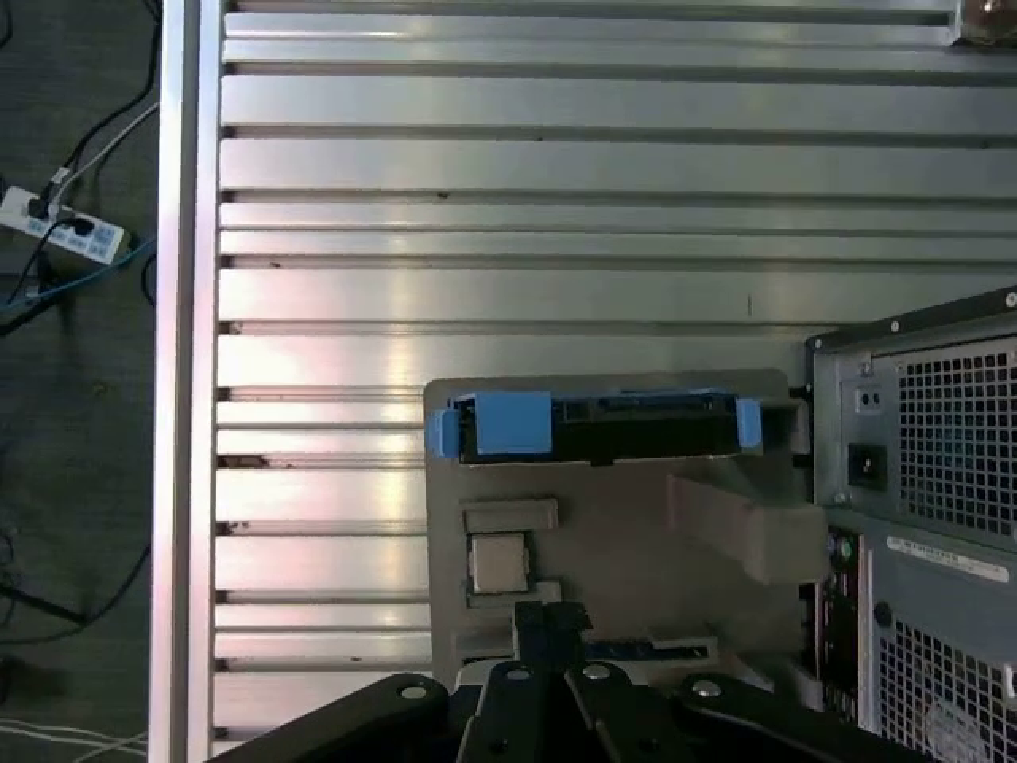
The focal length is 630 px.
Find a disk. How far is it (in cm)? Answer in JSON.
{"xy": [603, 426], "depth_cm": 22.3}
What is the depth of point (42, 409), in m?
1.186
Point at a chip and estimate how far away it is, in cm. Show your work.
Position in the image: (501, 561)
Edge pixels: (469, 564), (528, 564)
Size in pixels = 528 - 469 = 59 px
Physical size ~ 3.3 cm
Distance = focal length * physical size / size in pixels = 630 * 3.3 / 59 = 35.2 cm
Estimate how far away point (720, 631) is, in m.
0.369
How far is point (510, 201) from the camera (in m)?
0.387
